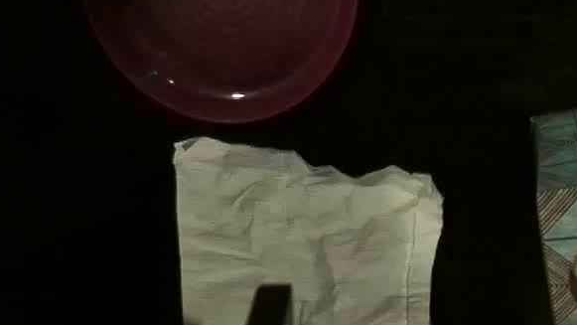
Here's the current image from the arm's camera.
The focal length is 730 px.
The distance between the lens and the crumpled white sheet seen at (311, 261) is 553 mm.
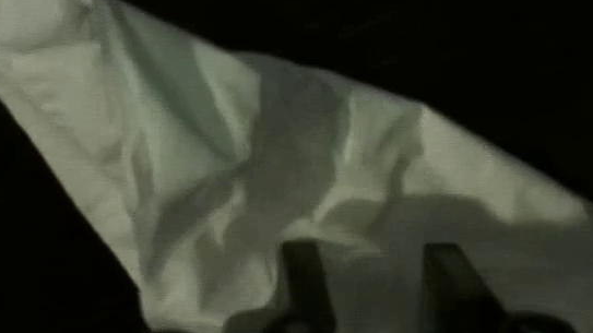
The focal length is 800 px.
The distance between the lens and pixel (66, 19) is 162 mm.
